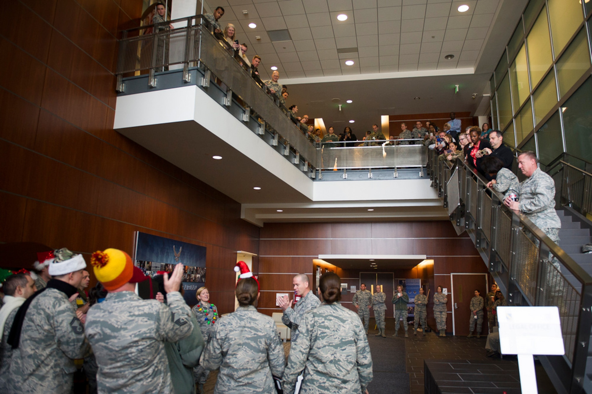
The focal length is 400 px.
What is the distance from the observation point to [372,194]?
1115 centimetres

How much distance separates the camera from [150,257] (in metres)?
7.37

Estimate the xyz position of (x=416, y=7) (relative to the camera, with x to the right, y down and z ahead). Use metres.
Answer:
(3.01, -4.72, 9.99)

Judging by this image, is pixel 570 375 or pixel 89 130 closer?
pixel 570 375

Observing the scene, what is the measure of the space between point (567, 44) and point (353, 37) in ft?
17.5

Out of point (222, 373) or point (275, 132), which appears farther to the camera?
point (275, 132)

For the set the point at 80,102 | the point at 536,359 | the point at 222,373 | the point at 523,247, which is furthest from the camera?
the point at 536,359

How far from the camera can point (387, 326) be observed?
17.2 meters

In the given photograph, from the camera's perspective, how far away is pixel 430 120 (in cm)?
1638

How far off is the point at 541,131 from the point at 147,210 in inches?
334

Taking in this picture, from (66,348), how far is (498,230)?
4.90m

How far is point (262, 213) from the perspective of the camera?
13.4 meters

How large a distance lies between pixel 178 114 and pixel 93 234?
85.4 inches

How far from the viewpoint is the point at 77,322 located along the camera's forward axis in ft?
8.77

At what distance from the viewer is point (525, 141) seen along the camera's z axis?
32.3 ft

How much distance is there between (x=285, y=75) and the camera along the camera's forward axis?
13438 millimetres

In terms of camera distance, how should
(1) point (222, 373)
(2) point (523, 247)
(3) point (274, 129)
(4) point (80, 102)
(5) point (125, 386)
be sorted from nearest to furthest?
(5) point (125, 386)
(1) point (222, 373)
(2) point (523, 247)
(4) point (80, 102)
(3) point (274, 129)

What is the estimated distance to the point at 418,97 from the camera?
14.6 metres

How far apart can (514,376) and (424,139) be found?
22.9ft

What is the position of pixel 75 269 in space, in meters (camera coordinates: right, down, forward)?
(-1.56, 0.51, 2.82)

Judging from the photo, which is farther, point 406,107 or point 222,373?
point 406,107

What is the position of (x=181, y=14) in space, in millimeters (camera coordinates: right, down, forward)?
(-2048, -3255, 7141)

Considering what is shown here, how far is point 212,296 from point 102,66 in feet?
19.2
